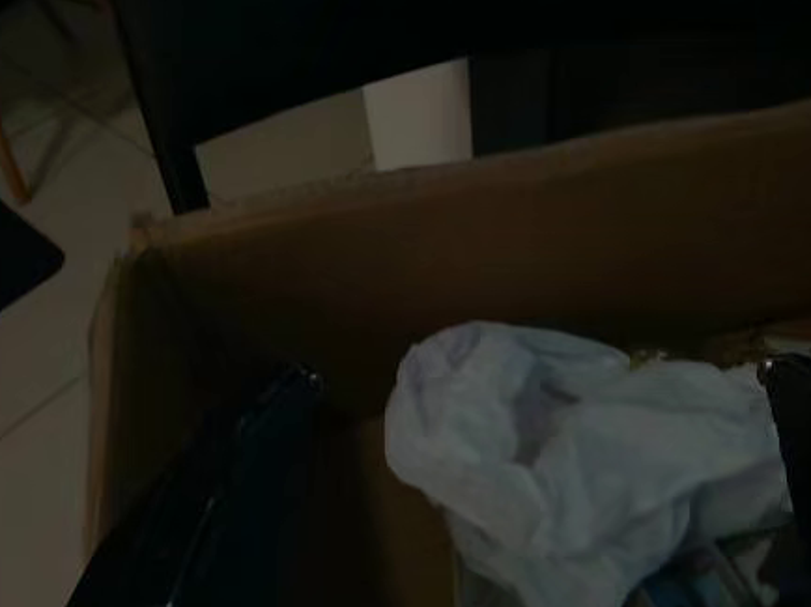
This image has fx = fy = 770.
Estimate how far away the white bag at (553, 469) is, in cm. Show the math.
Physical span ≈ 14.7 cm
Endpoints: (398, 377), (679, 544)
Span in pixels = √((679 − 398)² + (544 − 377)²) = 327 px
Depth = focal length × physical span ÷ span in pixels = 770 × 14.7 ÷ 327 = 34.6 cm
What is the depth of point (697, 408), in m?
0.348
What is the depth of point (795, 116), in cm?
39.7
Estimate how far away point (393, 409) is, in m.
0.353
